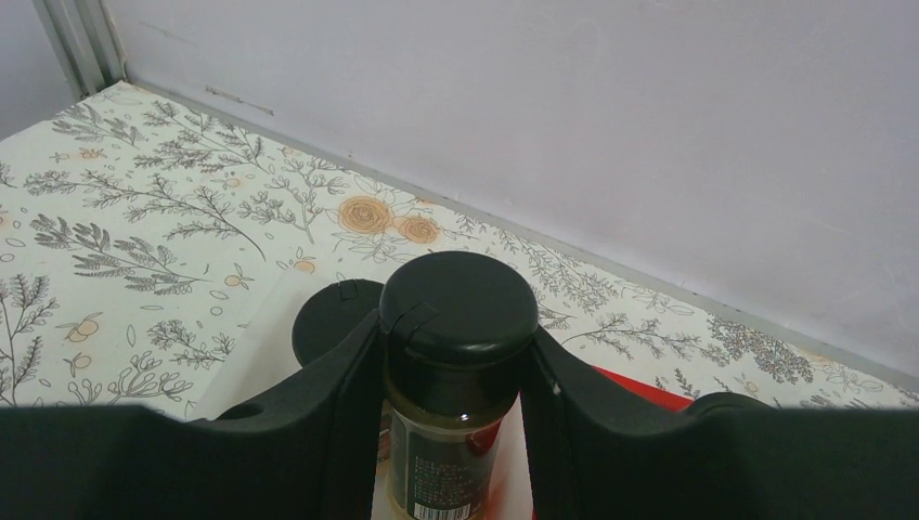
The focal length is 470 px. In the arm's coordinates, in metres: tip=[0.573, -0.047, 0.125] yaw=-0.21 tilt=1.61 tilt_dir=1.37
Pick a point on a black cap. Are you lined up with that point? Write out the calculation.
Black cap: pixel (460, 307)
Spot straight below the gripper: (455, 323)
Offset right in the image ≈ -0.005 m
Offset up in the image ≈ -0.016 m, after correcting for the viewing angle (in raw pixels, the point is above the landing spot)
Image right, in the arm's axes = (cos(yaw), sin(yaw)) = (cos(-0.21), sin(-0.21)) = (0.978, -0.208)
Image up, in the arm's axes = (-sin(yaw), cos(yaw)) = (0.208, 0.978)
Move = offset right × image right + offset up × image up = -0.005 × (0.978, -0.208) + (-0.016) × (0.208, 0.978) = (-0.008, -0.015) m
New position = tip + move = (0.573, -0.047) + (-0.008, -0.015) = (0.565, -0.062) m
Length of the move = √((-0.008)² + (-0.015)²) = 0.017 m
Lined up (within 0.02 m)? 0.017 < 0.02, so yes
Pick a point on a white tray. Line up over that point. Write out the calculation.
White tray: pixel (260, 359)
Spot straight below the gripper: (455, 323)
Offset right in the image ≈ -0.081 m
Offset up in the image ≈ 0.044 m, after correcting for the viewing angle (in raw pixels, the point is below the landing spot)
Image right, in the arm's axes = (cos(yaw), sin(yaw)) = (cos(-0.21), sin(-0.21)) = (0.978, -0.208)
Image up, in the arm's axes = (-sin(yaw), cos(yaw)) = (0.208, 0.978)
Move = offset right × image right + offset up × image up = -0.081 × (0.978, -0.208) + 0.044 × (0.208, 0.978) = (-0.070, 0.060) m
New position = tip + move = (0.573, -0.047) + (-0.070, 0.060) = (0.503, 0.013) m
Length of the move = √((-0.070)² + 0.060²) = 0.092 m
Already lined up (within 0.02 m)? 0.092 ≥ 0.02, so no
